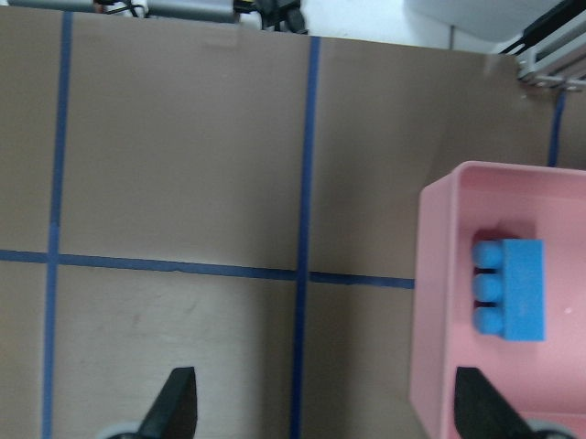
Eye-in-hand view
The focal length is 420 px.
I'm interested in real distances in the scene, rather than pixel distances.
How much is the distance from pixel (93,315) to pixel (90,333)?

0.017 m.

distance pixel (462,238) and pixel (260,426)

0.274 m.

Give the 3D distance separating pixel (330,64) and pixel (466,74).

0.138 m.

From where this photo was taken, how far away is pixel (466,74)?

0.427 m.

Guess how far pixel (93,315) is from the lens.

0.412 m.

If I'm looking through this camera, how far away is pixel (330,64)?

0.422 m.

